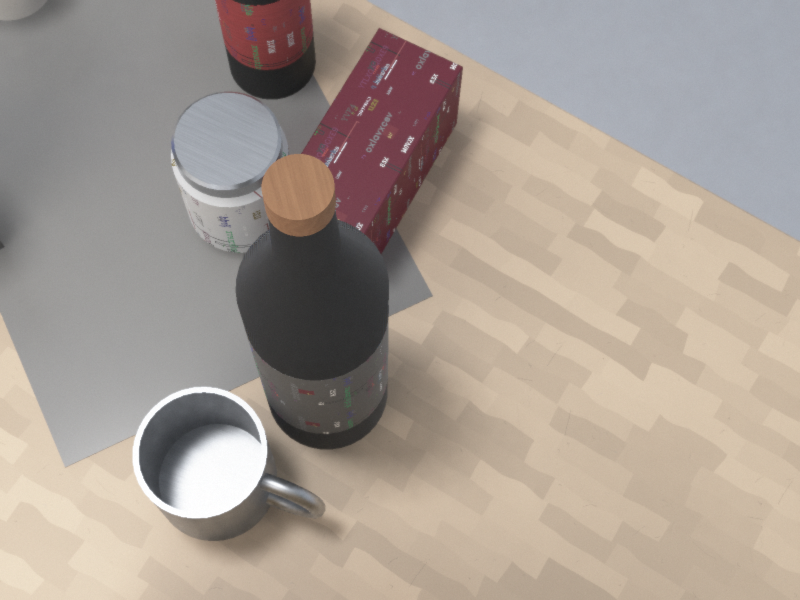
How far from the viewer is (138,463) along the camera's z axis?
2.355ft

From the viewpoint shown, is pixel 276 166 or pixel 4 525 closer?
pixel 276 166

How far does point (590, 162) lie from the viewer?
2.853 feet

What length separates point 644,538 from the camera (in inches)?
30.80

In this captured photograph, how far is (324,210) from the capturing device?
0.53m

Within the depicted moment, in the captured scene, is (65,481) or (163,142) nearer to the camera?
(65,481)

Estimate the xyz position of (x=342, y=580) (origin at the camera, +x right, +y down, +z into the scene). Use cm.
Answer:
(-3.4, 16.8, 77.1)

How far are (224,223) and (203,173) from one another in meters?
0.05

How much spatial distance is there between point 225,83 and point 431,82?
164 mm

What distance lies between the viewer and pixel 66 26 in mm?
900

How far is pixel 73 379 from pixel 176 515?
147mm

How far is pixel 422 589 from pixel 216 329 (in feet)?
0.69

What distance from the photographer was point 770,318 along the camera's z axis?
2.731 ft

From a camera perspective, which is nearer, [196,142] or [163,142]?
[196,142]

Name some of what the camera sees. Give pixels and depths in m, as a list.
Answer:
- jar [226,166]: 0.756 m
- mug [213,466]: 0.790 m

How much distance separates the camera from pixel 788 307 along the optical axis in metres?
0.83

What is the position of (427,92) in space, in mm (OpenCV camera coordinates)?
(17, -129, 798)

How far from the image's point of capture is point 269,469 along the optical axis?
0.74 metres
